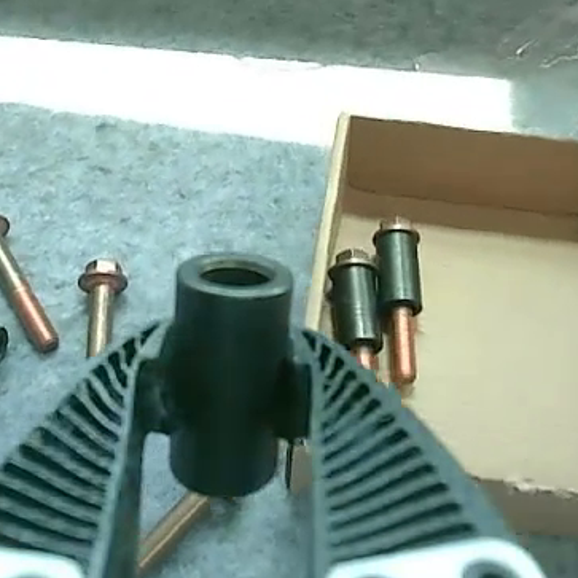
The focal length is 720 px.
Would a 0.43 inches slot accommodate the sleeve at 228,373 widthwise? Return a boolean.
false
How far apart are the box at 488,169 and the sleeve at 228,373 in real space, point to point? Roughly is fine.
10 inches
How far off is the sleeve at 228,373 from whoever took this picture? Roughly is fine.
5 inches
